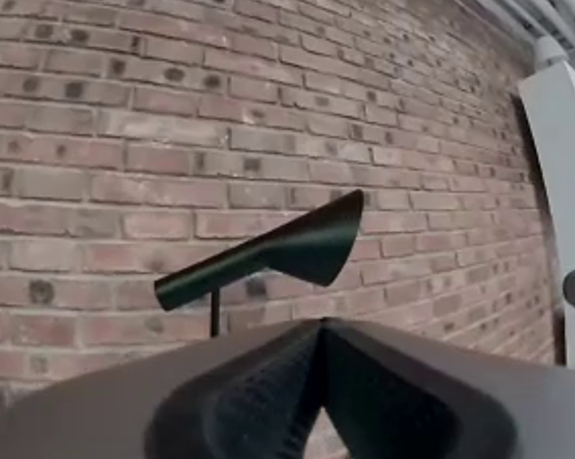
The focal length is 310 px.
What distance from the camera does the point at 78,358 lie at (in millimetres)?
443

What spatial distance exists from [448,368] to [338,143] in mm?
675

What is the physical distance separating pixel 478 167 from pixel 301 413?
1131mm

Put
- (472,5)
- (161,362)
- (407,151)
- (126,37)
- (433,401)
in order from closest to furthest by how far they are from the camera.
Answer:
1. (433,401)
2. (161,362)
3. (126,37)
4. (407,151)
5. (472,5)

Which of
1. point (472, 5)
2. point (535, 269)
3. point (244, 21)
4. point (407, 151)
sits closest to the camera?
point (244, 21)

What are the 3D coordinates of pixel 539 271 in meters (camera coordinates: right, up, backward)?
(1.078, -0.221, -1.096)

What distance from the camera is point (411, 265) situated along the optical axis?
75.9 centimetres

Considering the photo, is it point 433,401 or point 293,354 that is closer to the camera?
point 433,401

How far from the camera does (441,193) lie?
0.846 m

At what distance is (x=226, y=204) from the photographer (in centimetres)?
57.4

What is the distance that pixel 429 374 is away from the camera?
7.4 centimetres

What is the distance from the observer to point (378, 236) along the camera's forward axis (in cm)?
72.2

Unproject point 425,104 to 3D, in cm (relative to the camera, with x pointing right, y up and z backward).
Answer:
(44.6, 39.7, -87.2)

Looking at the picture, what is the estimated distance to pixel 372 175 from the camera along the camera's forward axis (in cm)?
73.6

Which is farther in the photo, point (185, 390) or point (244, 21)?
point (244, 21)

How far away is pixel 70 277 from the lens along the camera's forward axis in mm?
451

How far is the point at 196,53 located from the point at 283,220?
39.6cm

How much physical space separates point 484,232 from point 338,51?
0.762m

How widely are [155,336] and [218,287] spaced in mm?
186

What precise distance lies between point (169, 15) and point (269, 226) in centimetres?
50.3

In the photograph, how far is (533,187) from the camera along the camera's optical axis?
1.166 metres

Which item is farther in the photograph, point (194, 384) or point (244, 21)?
point (244, 21)

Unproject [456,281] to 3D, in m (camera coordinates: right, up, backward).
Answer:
(0.490, -0.166, -0.832)
